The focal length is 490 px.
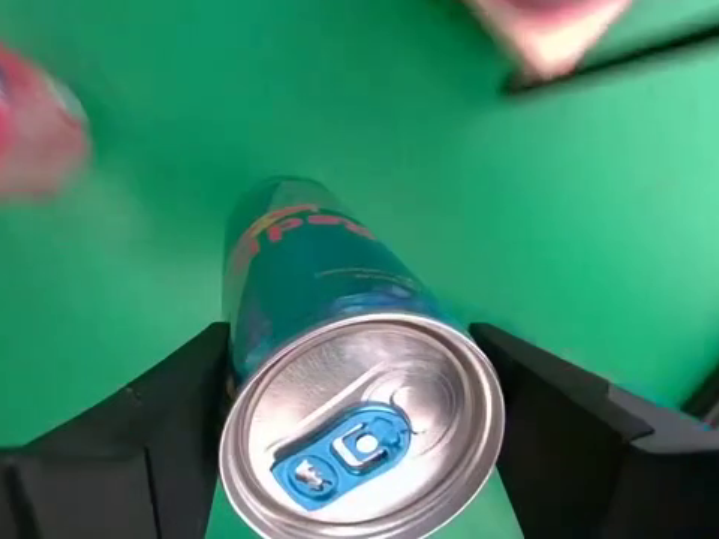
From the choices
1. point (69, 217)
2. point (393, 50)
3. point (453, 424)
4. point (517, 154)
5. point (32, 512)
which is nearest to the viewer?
point (32, 512)

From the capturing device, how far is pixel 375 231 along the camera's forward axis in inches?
11.51

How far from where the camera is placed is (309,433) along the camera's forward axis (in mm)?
84

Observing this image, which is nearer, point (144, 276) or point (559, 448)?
point (559, 448)

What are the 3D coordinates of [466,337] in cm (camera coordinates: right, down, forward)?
(1.8, 1.2, 8.5)

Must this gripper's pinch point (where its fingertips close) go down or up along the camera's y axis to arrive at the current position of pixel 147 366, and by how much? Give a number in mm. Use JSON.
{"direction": "down", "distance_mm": 38}

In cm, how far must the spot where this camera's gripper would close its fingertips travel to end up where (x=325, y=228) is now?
3.2

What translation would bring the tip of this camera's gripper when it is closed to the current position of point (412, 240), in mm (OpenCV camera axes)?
(30, -35, 190)

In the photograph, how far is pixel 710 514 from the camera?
2.15 inches

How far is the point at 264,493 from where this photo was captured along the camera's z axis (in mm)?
85

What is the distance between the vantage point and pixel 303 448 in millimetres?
83

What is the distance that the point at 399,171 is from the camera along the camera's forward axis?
289 mm

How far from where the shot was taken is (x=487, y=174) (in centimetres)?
30.5

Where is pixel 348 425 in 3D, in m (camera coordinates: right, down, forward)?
(-0.002, 0.027, 0.084)

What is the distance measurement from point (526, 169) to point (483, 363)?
250 millimetres

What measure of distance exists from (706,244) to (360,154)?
25.5 cm

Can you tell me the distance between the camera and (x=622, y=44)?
0.310 m

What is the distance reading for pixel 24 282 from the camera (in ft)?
0.802

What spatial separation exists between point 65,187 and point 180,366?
211mm

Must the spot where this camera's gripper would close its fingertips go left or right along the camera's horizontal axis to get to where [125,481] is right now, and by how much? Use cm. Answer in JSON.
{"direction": "left", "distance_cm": 2.8}

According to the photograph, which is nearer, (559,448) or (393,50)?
(559,448)

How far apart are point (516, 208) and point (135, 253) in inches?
9.00

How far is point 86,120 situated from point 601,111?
0.302m

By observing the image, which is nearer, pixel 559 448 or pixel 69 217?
pixel 559 448

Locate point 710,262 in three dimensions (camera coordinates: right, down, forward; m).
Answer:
(0.244, -0.005, 0.360)

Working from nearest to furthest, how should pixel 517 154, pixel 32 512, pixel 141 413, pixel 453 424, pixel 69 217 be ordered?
pixel 32 512, pixel 141 413, pixel 453 424, pixel 69 217, pixel 517 154
